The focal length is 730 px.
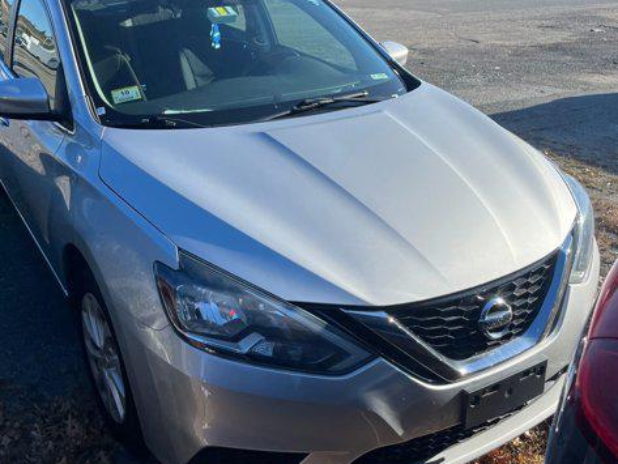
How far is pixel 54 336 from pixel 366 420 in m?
2.08

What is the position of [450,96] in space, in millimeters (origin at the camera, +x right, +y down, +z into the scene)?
(691, -667, 3619)

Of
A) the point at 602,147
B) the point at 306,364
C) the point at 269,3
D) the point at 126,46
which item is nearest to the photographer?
the point at 306,364

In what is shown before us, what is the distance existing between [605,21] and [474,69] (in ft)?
23.5

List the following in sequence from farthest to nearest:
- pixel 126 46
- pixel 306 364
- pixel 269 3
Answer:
pixel 269 3
pixel 126 46
pixel 306 364

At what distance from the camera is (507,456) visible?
288cm

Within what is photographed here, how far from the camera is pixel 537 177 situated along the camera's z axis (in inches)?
114

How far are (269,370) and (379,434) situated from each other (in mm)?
373

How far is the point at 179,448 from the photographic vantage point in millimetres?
2278

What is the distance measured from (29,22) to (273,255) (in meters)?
2.35

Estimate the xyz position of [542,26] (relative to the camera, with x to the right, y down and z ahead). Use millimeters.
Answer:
(4636, -4075, 14731)

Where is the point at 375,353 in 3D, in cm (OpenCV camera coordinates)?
(19, 34, 208)

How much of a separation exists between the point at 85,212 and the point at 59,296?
1.48 metres

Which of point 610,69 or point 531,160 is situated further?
point 610,69

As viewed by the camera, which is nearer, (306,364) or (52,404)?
(306,364)

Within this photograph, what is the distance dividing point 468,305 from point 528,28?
44.6ft

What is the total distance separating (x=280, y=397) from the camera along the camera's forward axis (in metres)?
2.07

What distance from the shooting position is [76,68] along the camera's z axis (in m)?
3.09

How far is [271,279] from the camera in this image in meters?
2.13

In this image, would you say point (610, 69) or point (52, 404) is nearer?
point (52, 404)

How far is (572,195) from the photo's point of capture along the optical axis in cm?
294

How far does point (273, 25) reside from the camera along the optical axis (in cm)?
403

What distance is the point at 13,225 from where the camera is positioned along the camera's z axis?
483cm
